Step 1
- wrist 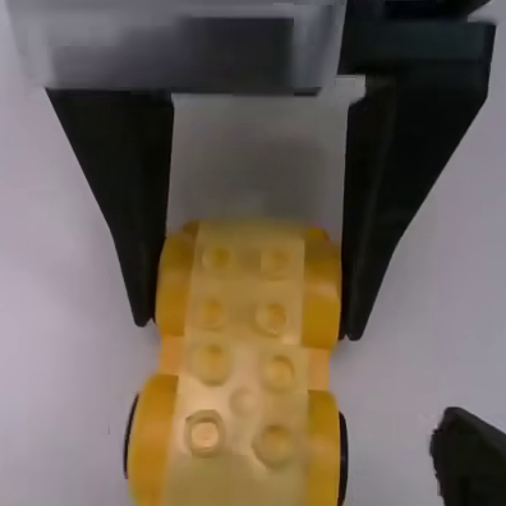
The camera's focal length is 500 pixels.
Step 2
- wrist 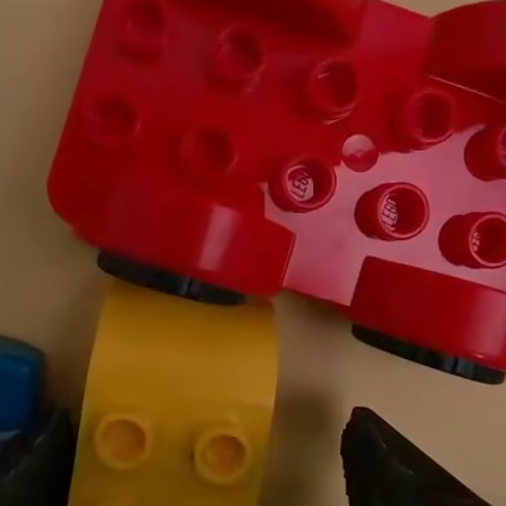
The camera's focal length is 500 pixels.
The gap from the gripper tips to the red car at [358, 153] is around 2 inches.
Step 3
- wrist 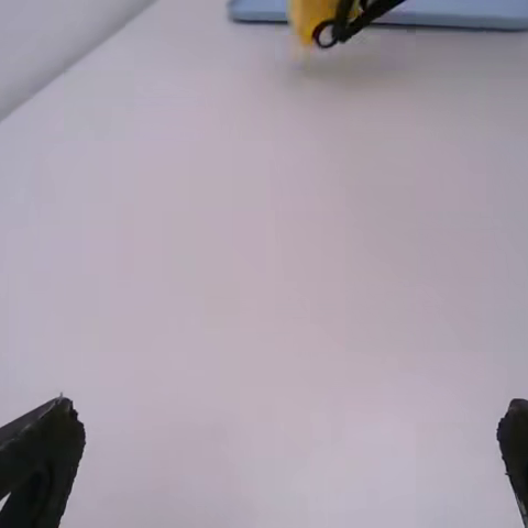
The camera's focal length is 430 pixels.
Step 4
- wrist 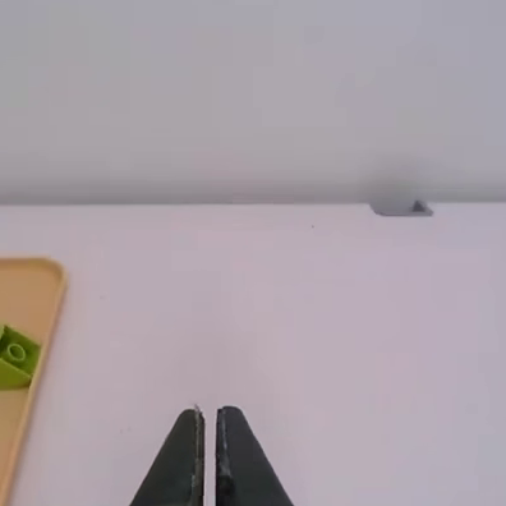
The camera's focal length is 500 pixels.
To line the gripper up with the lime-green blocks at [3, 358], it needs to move 5 inches to the left.
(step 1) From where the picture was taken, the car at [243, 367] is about 5 inches away.
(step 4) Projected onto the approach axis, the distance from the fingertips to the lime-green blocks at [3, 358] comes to 8 inches.
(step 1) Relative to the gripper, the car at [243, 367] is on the right.
